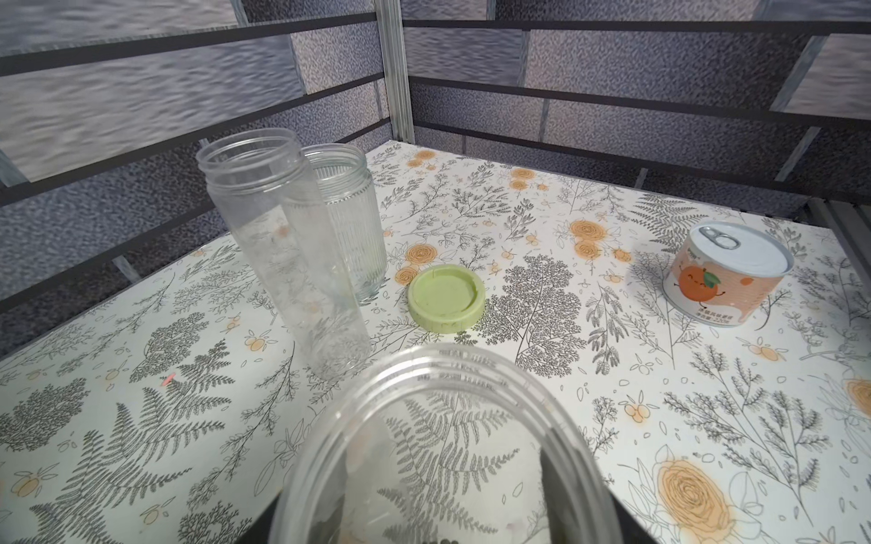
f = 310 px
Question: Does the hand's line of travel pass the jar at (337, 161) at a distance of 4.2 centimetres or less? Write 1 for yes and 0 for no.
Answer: 0

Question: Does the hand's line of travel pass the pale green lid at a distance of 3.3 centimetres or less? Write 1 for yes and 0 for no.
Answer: 0

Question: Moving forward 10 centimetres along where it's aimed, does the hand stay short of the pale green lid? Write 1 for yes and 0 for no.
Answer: 1

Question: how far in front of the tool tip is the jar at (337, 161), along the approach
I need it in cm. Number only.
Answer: 23.2

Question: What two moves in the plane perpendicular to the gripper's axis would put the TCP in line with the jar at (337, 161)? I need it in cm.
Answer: left 9.5, up 4.4

